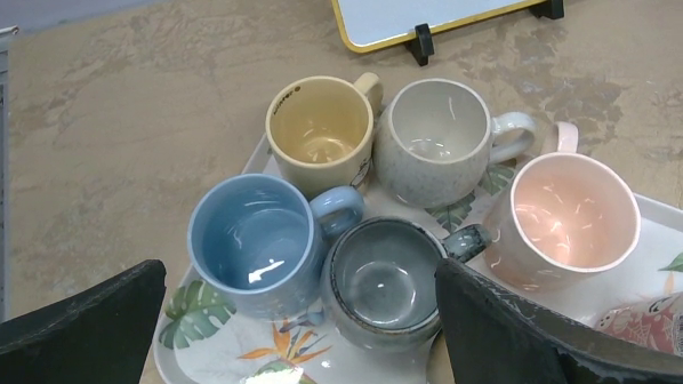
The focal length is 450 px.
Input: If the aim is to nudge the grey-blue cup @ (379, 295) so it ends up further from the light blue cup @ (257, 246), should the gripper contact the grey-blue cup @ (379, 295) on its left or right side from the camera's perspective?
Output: left
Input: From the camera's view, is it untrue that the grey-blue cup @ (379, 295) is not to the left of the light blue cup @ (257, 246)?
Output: no
